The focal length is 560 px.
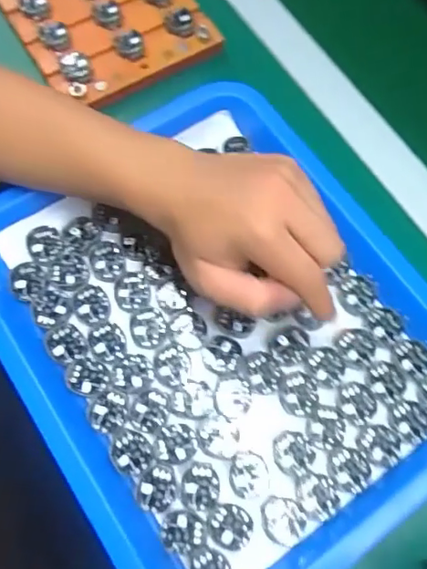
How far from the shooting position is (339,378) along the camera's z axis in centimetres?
38.1

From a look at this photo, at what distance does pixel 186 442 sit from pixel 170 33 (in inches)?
13.58

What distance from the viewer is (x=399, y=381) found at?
0.379 meters

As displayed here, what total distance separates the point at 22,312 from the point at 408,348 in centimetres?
27.4

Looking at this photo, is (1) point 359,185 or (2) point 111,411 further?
(1) point 359,185

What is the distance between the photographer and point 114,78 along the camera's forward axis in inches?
18.85

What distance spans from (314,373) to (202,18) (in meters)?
0.323

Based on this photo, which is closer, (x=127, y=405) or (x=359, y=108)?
(x=127, y=405)

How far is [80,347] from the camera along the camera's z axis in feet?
1.289

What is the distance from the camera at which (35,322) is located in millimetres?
400

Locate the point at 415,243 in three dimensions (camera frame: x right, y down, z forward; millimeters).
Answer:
(163, -33, 438)

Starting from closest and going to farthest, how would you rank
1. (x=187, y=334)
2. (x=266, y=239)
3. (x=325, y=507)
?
1. (x=266, y=239)
2. (x=325, y=507)
3. (x=187, y=334)

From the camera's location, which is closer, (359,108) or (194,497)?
(194,497)

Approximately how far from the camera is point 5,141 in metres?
0.374

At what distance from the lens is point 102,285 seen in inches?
16.19

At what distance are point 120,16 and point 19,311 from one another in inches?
10.98

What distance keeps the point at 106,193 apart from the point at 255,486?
0.212 m

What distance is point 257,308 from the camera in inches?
12.40

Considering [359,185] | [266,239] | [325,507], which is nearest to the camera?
[266,239]

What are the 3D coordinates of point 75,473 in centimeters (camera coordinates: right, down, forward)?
(-8.5, 11.7, 35.6)

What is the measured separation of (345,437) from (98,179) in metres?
0.234

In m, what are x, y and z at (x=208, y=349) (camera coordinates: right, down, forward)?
(-0.003, 0.045, 0.390)

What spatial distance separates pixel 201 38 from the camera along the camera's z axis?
480 mm
